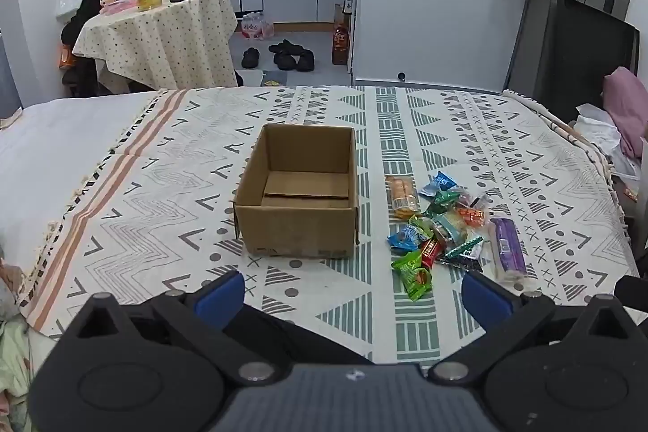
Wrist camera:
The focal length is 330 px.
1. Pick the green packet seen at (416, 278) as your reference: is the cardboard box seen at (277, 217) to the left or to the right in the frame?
left
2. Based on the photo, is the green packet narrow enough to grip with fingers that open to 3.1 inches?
yep
